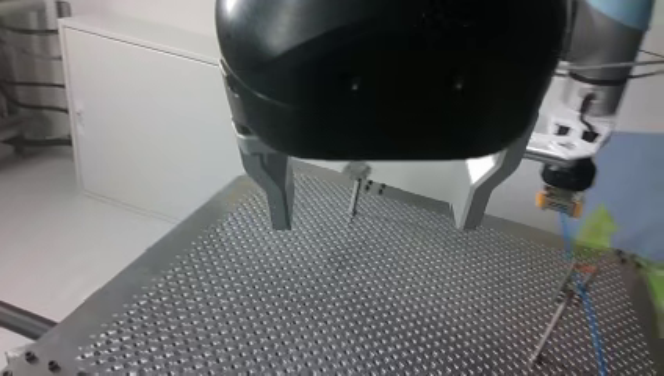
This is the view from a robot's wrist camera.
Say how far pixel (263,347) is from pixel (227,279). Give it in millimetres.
139 millimetres.
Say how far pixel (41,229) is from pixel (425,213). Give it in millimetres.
1558 millimetres.
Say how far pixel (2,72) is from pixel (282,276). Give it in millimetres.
2031 millimetres.
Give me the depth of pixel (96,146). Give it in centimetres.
189 centimetres.
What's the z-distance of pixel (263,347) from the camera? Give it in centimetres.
61 centimetres.
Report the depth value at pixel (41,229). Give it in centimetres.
182 centimetres.
